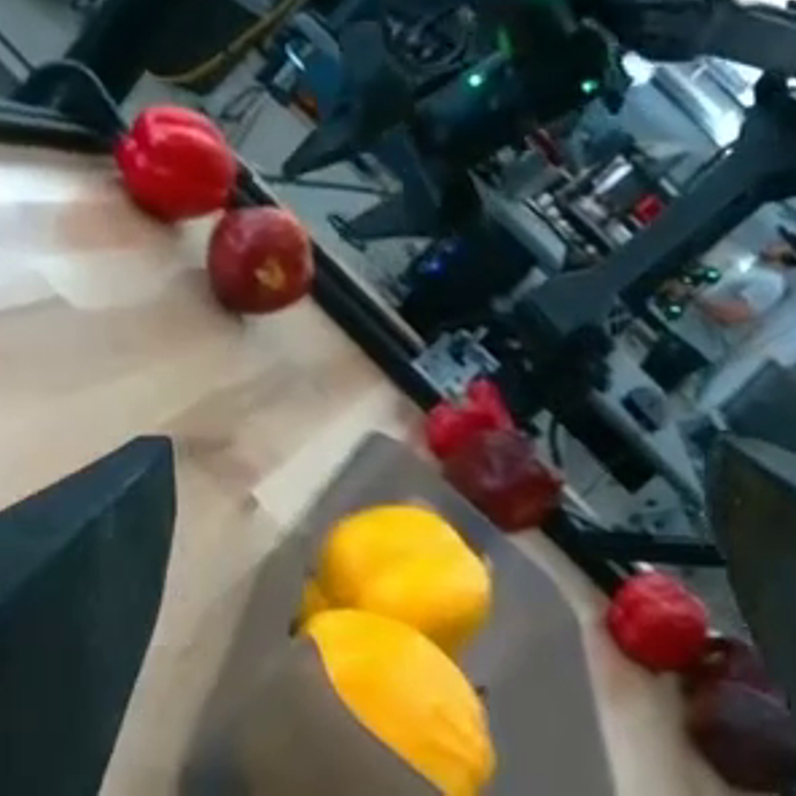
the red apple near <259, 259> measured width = 74 millimeters.
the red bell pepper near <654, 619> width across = 79 millimeters.
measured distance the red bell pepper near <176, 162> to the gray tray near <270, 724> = 456 millimeters.
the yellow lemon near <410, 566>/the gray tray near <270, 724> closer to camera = The gray tray.
